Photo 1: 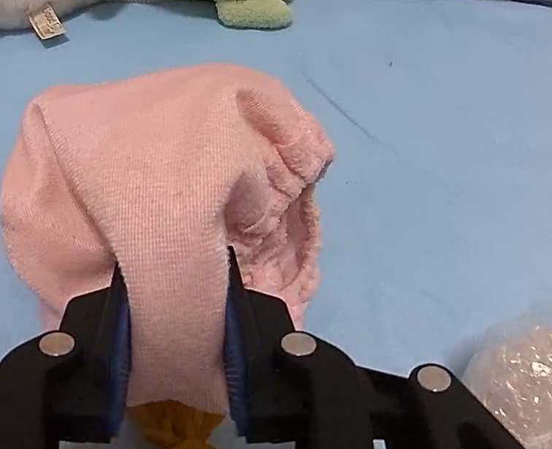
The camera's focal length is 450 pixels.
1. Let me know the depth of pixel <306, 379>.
0.077 meters
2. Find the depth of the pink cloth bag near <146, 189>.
0.111 meters
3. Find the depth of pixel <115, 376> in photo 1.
0.075 meters
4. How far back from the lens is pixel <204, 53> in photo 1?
0.290 meters
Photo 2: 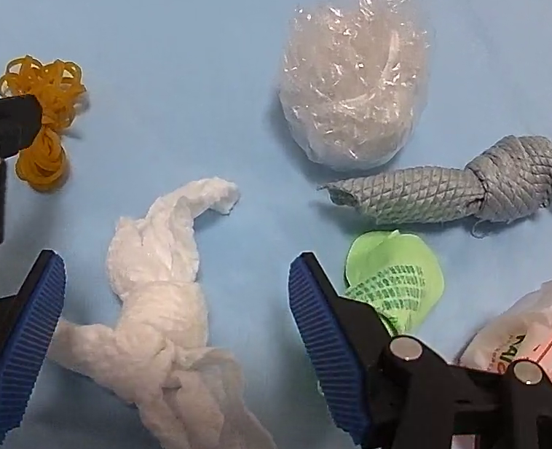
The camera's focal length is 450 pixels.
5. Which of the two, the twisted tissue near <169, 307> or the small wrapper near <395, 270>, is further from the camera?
The small wrapper
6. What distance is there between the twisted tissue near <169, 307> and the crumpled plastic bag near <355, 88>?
0.103 meters
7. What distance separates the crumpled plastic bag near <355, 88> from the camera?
0.164 meters
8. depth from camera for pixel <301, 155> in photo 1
0.133 meters
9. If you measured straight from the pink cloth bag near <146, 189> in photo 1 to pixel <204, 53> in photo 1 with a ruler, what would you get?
0.210 meters
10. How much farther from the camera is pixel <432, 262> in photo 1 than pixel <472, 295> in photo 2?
0.045 meters
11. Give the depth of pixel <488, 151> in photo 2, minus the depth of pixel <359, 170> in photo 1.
-0.061 meters
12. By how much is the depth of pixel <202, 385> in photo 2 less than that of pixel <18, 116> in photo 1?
0.108 meters
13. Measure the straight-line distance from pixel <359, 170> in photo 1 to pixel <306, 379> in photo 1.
0.186 meters
